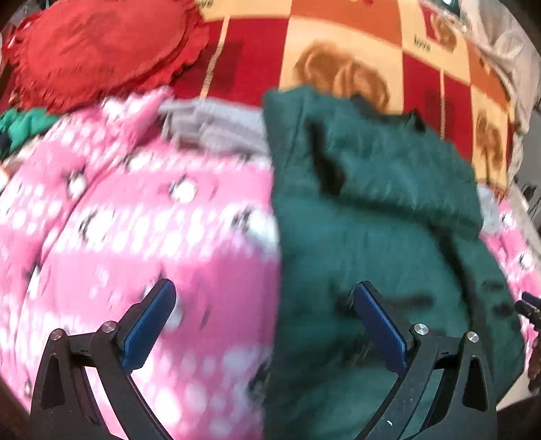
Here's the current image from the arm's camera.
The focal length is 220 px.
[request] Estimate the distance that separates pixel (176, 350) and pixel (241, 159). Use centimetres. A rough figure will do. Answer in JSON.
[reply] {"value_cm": 27}
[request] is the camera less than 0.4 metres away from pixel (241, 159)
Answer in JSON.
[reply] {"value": true}
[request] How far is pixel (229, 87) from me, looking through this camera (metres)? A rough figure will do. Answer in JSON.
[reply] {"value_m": 0.36}
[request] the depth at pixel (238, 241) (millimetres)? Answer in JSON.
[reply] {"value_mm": 200}
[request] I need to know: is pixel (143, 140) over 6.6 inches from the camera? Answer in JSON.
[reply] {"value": true}
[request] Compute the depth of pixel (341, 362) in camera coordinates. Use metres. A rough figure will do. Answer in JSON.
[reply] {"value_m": 0.13}
